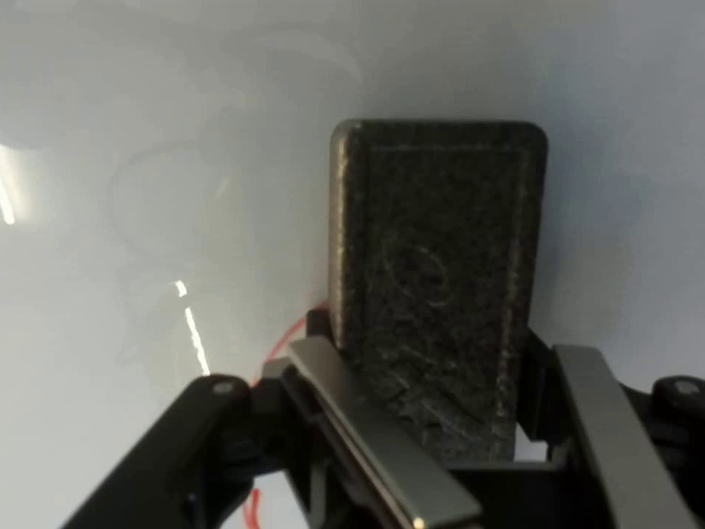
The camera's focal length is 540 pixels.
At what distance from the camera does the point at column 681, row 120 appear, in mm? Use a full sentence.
The distance from the camera to the point at column 681, row 120 comes out to 163 millimetres.
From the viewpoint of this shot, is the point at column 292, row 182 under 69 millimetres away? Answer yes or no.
No.
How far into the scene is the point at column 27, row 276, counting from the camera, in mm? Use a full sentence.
The point at column 27, row 276 is at a depth of 153 millimetres.
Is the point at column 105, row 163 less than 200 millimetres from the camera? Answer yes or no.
Yes.
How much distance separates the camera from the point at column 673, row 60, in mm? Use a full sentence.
Looking through the camera, the point at column 673, row 60 is about 158 millimetres away.
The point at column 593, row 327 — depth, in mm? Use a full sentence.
The distance between the lens and the point at column 593, row 327 is 176 millimetres.
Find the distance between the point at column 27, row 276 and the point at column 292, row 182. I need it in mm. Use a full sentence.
A string stretched from the point at column 27, row 276 to the point at column 292, row 182 would measure 83 millimetres.
